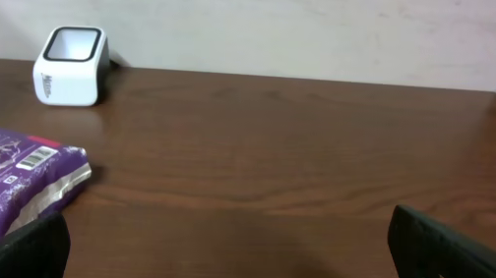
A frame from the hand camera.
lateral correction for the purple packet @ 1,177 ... left
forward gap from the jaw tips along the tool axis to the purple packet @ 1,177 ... 140 mm
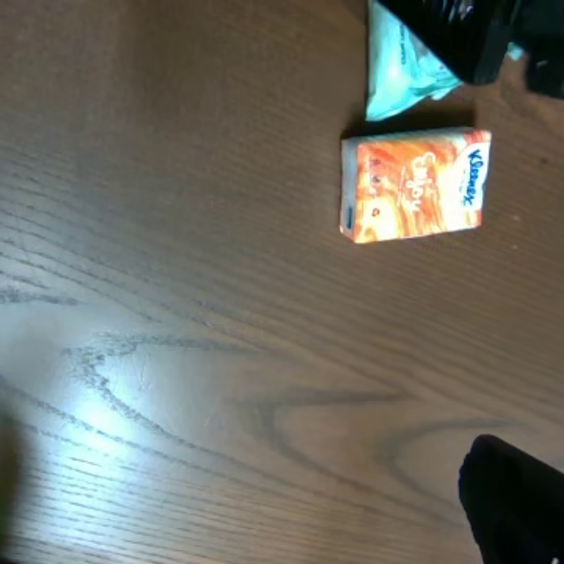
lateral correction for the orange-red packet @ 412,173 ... right
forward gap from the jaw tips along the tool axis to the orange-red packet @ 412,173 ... 184 mm
